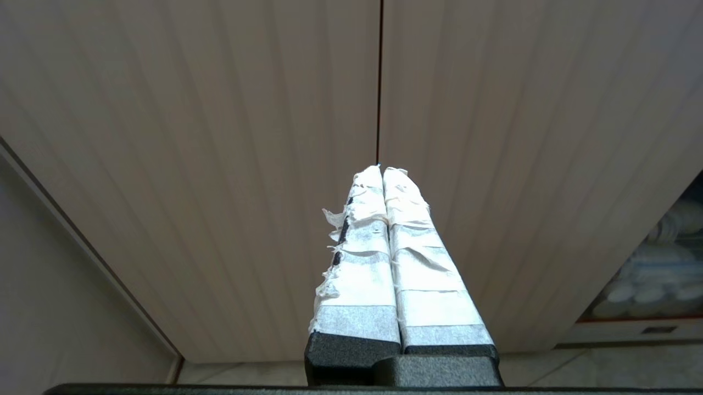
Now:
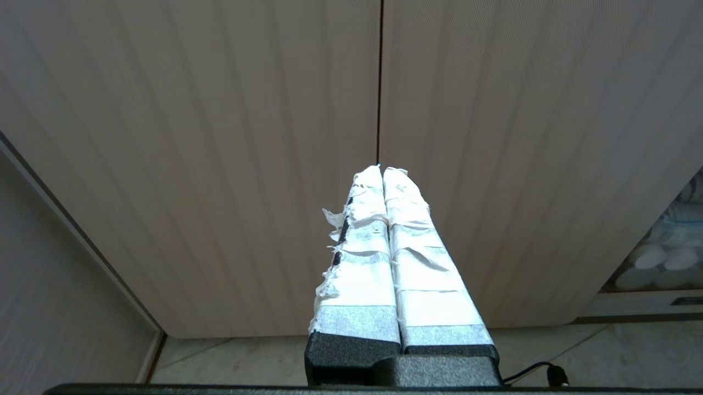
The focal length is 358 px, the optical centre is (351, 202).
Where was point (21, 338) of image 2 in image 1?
[69, 373]
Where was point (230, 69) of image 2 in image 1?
[254, 168]
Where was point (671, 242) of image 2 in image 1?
[639, 280]
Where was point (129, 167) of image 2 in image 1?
[165, 234]
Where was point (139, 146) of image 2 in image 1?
[174, 220]
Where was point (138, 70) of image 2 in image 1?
[179, 169]
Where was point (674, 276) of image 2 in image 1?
[645, 307]
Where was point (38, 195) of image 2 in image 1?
[83, 250]
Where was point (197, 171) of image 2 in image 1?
[222, 238]
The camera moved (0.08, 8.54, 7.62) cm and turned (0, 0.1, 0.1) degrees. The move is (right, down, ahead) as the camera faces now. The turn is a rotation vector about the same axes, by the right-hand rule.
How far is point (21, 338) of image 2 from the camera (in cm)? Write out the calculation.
Same point in image 1: (69, 373)
Lens distortion: small
Without the rotation = (69, 373) rotated by (0, -0.1, -0.1) degrees = (68, 374)
Shift in x = 68 − 21 = 47 px
Pixels from centre = 68 − 351 = -283 px
Depth = (focal length × move right − pixels from centre × move ahead) ÷ shift = (358 × 0.08 − (-283) × 7.62) ÷ 47 = (28.64 − (-2156.46)) ÷ 47 = 2185.1 ÷ 47 = 46.5 cm
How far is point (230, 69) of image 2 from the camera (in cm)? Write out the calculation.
Same point in image 1: (254, 168)
Lens distortion: small
Without the rotation = (254, 168) rotated by (0, -0.1, -0.1) degrees = (253, 168)
Shift in y = 168 − 69 = 99 px
Pixels from centre = 168 − 202 = -34 px
Depth = (focal length × move down − pixels from centre × move ahead) ÷ shift = (358 × 8.54 − (-34) × 7.62) ÷ 99 = (3057.32 − (-259.08)) ÷ 99 = 3316.4 ÷ 99 = 33.5 cm
